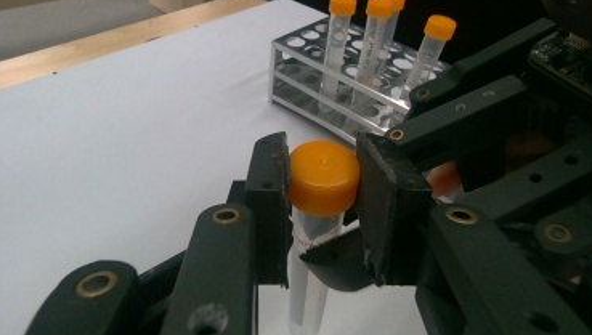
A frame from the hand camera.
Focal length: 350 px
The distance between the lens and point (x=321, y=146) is 11 cm.
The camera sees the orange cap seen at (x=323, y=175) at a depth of 10 cm.
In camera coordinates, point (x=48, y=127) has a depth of 32 cm.
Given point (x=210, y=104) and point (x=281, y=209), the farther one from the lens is point (x=210, y=104).
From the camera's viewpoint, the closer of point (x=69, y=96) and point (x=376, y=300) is point (x=376, y=300).
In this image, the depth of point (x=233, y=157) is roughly 32 cm.
